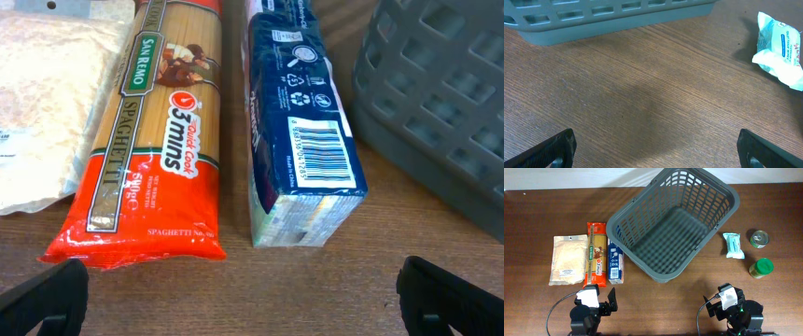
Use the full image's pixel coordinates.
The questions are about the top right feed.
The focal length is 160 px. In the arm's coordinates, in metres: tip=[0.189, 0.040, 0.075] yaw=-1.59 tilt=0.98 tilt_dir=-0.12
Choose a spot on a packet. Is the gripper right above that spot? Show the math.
Packet: pixel (779, 49)
Spot straight below the gripper: (645, 154)
Offset right in the picture ≈ 0.179 m
Offset up in the picture ≈ 0.133 m
Picture right, in the arm's axes = (cos(yaw), sin(yaw)) = (cos(-1.59), sin(-1.59)) = (-0.019, -1.000)
Picture up, in the arm's axes = (-sin(yaw), cos(yaw)) = (1.000, -0.019)
Move = offset right × picture right + offset up × picture up = 0.179 × (-0.019, -1.000) + 0.133 × (1.000, -0.019) = (0.130, -0.182) m
New position = tip + move = (0.189, 0.040) + (0.130, -0.182) = (0.319, -0.142) m
Distance to move = √(0.130² + (-0.182)²) = 0.224 m
Lined up (within 0.02 m)? 0.224 ≥ 0.02, so no
